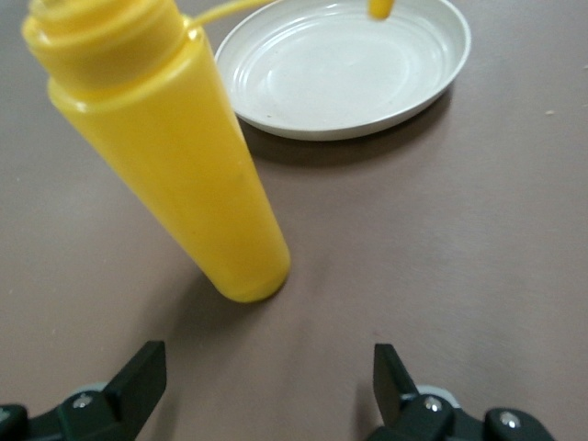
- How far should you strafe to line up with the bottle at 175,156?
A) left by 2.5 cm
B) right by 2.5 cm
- A
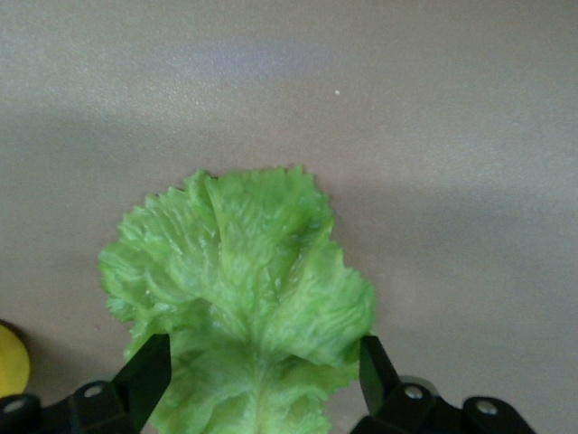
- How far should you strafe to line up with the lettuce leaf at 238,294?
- Left by 1.1 cm
